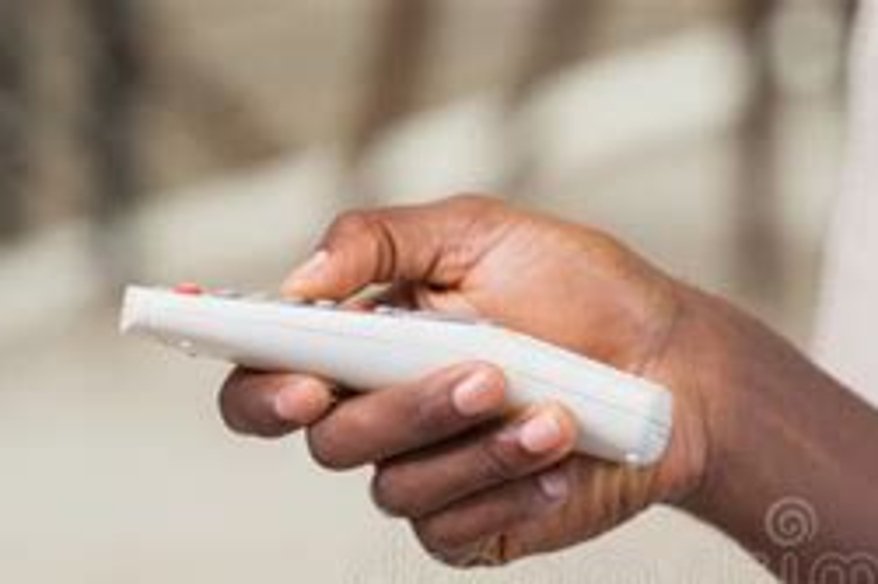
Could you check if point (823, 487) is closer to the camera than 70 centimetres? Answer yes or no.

no

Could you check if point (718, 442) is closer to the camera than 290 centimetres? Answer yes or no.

yes

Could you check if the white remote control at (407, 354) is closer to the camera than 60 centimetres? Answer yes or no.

no

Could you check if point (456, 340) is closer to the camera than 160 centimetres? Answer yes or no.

yes

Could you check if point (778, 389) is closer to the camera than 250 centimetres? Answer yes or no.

yes

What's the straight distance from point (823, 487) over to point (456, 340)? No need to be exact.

About 6 inches apart.

